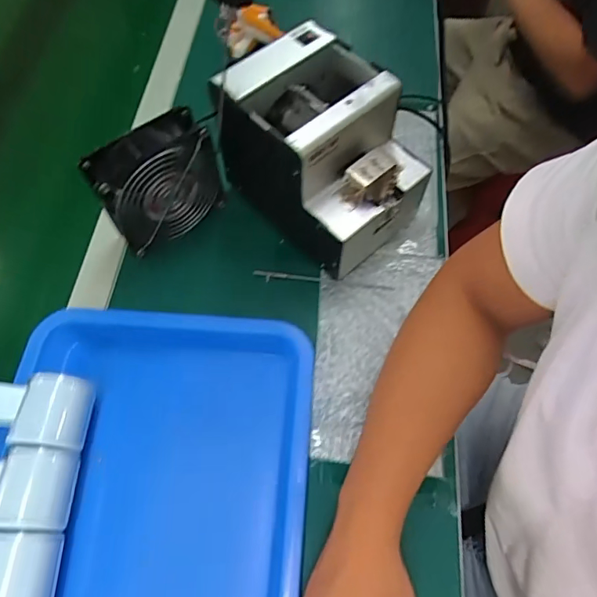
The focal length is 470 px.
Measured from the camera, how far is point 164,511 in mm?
435

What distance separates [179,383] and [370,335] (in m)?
0.189

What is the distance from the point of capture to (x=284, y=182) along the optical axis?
1.430 ft

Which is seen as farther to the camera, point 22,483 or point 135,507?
point 135,507

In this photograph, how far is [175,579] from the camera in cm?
41.5

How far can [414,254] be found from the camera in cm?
50.5

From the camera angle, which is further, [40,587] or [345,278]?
[345,278]

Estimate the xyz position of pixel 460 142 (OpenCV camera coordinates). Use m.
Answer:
(0.281, -0.271, 0.824)

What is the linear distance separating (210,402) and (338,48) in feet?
1.158

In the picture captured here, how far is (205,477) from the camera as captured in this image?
0.446 meters

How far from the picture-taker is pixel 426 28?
37.35 inches

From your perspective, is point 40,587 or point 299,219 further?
point 299,219

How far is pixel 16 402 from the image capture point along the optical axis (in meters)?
0.386

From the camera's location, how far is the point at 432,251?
0.504 meters

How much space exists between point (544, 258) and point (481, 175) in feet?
2.130

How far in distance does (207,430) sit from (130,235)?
0.212m

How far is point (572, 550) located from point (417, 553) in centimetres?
12.0

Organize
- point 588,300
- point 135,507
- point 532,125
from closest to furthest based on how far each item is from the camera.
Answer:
point 588,300, point 135,507, point 532,125

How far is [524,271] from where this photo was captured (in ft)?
1.147

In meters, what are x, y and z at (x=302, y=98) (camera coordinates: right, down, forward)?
(0.003, -0.184, 0.435)

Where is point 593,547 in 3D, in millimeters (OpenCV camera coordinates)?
(172, 145, 278)

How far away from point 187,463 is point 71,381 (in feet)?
0.433

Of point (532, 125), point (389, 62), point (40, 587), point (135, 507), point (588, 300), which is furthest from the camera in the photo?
point (389, 62)
